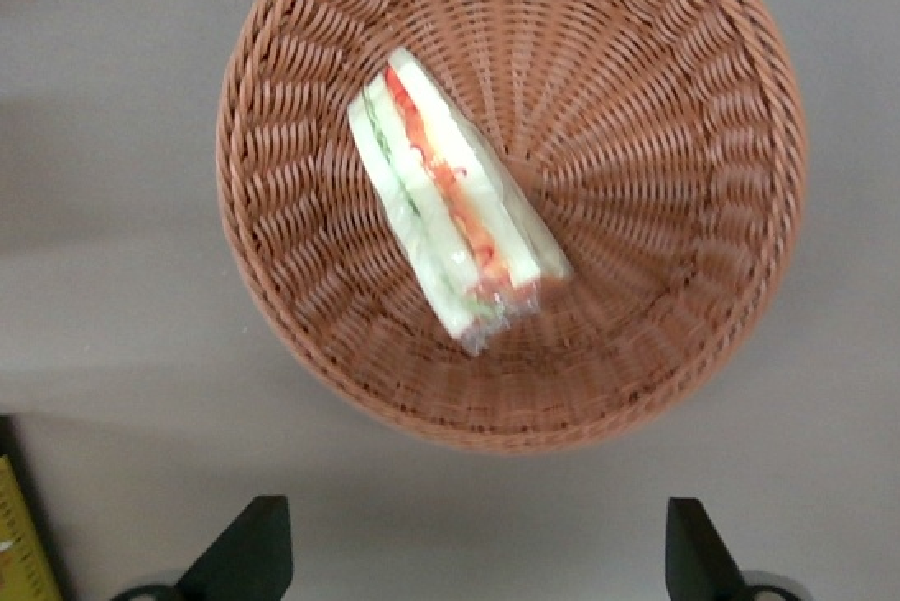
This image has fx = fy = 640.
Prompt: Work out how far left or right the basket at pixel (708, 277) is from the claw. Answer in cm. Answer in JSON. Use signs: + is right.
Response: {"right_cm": 11.2}

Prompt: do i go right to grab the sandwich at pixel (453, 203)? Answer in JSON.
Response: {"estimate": false}

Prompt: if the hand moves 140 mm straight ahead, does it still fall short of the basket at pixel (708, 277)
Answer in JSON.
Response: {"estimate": true}

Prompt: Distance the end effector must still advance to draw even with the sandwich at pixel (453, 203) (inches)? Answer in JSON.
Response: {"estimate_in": 4.9}

